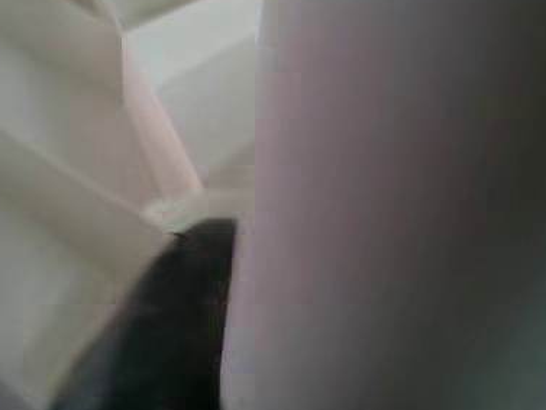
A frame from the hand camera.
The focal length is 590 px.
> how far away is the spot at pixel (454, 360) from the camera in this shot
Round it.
3in.
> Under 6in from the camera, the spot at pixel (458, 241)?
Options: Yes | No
Yes
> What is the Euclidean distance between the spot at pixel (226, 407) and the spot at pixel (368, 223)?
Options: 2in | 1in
1in
